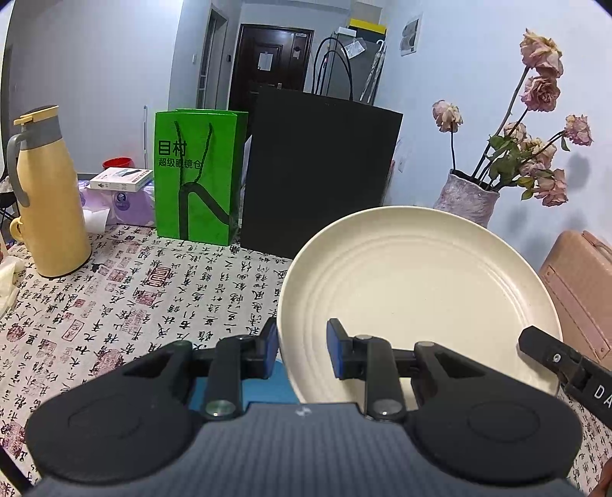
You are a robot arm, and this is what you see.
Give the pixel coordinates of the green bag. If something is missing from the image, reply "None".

199,176

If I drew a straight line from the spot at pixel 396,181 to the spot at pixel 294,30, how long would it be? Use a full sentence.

The distance from the spot at pixel 396,181 to the spot at pixel 294,30 is 370.3 centimeters.

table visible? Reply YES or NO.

YES

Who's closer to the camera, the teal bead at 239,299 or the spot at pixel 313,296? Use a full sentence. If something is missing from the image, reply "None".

None

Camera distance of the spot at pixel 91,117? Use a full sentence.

The photo places the spot at pixel 91,117 at a depth of 222.2 centimeters.

